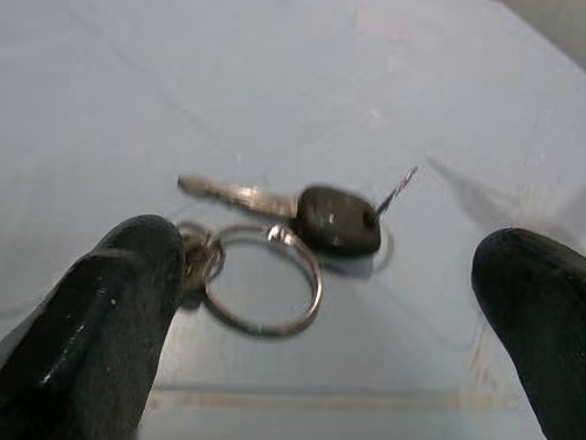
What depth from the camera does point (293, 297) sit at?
15.6cm

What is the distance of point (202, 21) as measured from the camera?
0.306 m

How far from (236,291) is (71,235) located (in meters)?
0.053

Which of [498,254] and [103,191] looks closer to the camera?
[498,254]

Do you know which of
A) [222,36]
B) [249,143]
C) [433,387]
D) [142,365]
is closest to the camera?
[142,365]

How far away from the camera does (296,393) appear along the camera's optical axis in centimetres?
13.2

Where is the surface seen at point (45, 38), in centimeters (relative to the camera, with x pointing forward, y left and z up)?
(22.5, 11.9, 8.8)

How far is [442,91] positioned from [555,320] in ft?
1.040

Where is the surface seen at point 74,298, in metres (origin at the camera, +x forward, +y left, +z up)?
(0.066, 0.030, -0.011)

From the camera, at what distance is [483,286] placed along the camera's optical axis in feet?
0.332

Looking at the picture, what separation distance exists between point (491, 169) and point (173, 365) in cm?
23.1

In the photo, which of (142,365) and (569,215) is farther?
(569,215)

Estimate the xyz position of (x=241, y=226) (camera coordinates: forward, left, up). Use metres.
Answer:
(0.171, 0.018, -0.002)

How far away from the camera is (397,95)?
1.058ft

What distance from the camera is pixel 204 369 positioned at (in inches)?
5.01

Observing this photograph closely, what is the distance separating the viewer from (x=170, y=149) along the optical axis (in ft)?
0.625

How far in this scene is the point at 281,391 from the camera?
13.1 cm

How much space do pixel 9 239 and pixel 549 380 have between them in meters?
0.137

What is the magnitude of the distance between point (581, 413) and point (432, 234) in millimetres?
143

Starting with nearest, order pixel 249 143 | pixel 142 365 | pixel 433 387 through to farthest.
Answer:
pixel 142 365, pixel 433 387, pixel 249 143

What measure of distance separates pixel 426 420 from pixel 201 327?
0.071 m

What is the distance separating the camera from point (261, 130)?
0.742 feet

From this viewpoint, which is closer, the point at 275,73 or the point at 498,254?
the point at 498,254
